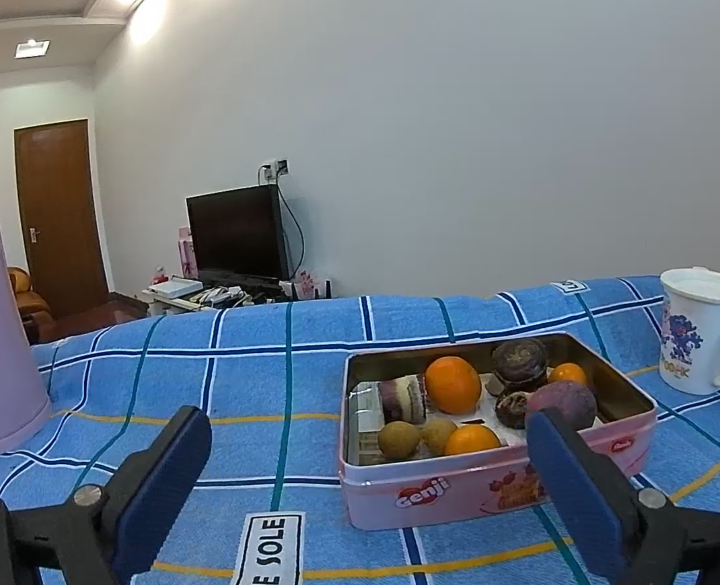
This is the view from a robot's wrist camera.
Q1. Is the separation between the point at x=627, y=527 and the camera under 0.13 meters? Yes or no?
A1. Yes

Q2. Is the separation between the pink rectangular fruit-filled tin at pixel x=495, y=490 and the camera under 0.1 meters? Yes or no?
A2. No

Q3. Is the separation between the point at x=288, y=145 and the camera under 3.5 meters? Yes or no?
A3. Yes

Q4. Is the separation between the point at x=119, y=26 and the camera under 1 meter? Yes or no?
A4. No

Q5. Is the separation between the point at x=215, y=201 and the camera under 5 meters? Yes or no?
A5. Yes

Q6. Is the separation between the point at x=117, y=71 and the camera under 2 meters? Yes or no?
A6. No

